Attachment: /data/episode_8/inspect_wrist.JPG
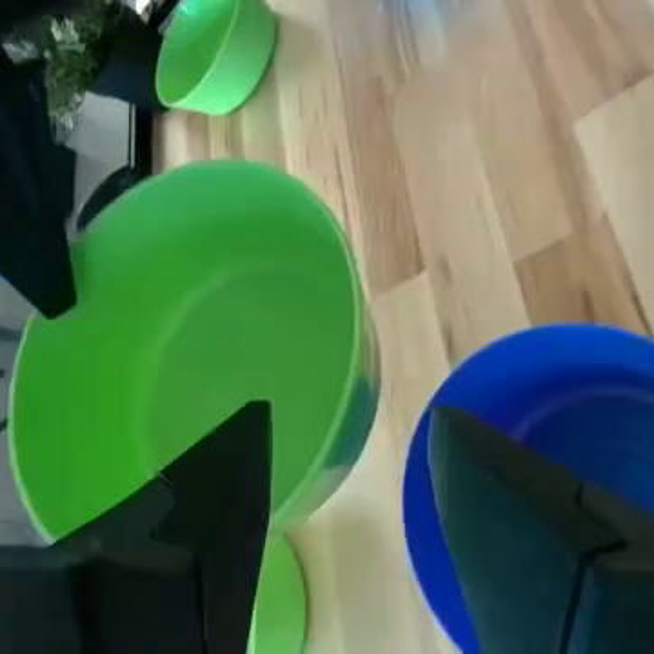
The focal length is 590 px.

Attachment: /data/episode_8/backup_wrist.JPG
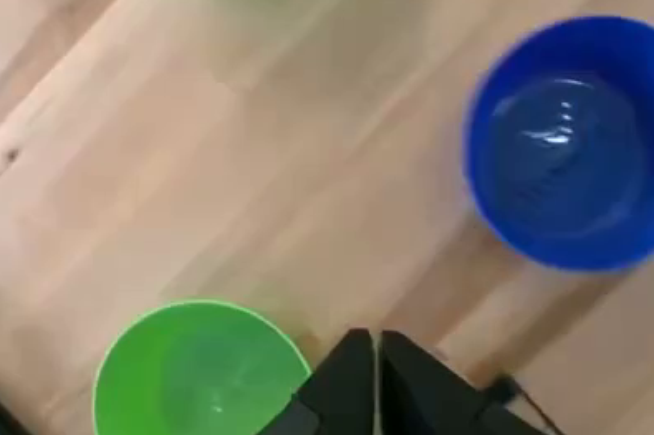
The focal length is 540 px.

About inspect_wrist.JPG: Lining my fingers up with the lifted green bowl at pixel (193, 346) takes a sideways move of 5 cm left.
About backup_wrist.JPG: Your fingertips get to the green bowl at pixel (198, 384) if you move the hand 9 cm left, 12 cm down and 18 cm forward.
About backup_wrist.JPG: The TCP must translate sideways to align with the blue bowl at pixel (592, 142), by 13 cm right.
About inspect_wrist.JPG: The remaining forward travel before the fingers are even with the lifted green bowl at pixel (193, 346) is 10 cm.
